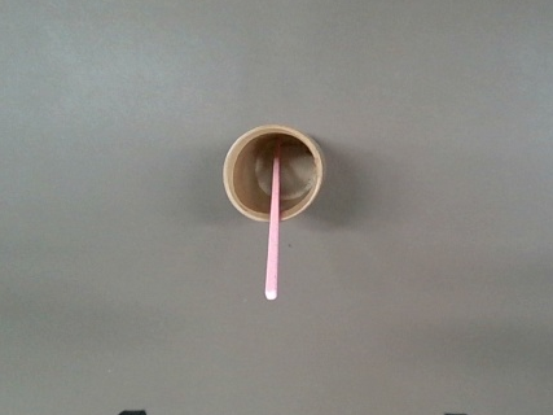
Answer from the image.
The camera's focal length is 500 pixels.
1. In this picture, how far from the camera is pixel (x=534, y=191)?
~508 millimeters.
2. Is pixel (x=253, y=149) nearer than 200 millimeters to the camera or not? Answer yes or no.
No.
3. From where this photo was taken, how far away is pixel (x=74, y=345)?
~604 millimeters.
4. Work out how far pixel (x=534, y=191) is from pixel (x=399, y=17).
~229 millimeters.
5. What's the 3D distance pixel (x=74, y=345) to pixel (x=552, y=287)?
~551 millimeters.
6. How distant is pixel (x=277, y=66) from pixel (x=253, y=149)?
~112 millimeters.
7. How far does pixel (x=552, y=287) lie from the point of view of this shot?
~517 millimeters.
